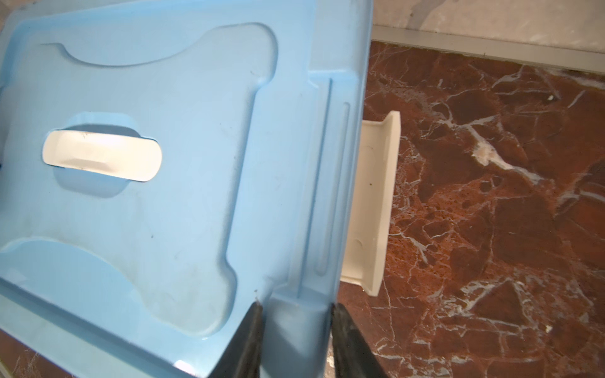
For the lid at 164,213 and point 205,362, whose distance to the camera is larger?
The lid at 164,213.
Tell me the distance between the camera and point 222,284.
Approx. 107 millimeters.
Estimate the camera's range to point 253,222.
Approx. 105 millimeters.
Point 243,151 or point 381,56, which one's closer?
Point 243,151.
Tell me the distance from the viewpoint to point 395,352.
Approx. 234 millimeters.
Camera distance of point 288,60?
Approx. 111 millimeters.
